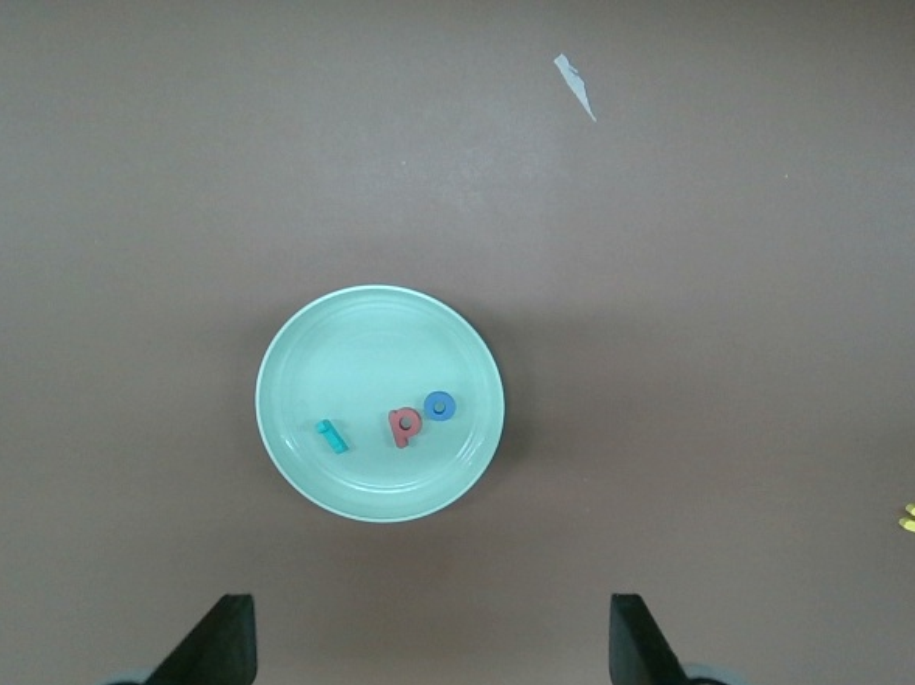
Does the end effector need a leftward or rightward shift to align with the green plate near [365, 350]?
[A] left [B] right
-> [A]
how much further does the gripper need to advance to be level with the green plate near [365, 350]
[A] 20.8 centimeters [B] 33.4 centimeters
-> [B]
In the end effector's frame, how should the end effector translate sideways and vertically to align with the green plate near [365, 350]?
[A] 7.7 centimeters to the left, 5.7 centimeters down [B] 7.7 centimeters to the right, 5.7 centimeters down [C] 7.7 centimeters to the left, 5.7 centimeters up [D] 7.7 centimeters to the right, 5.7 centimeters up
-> [C]
